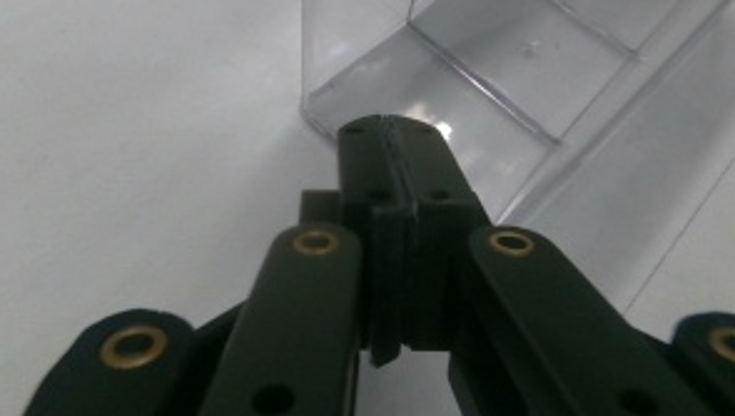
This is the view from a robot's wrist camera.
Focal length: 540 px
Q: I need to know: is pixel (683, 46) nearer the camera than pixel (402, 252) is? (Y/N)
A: N.
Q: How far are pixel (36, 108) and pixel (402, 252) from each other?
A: Best guess: 3.9 in.
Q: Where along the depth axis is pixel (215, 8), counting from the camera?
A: Approximately 5.8 in.
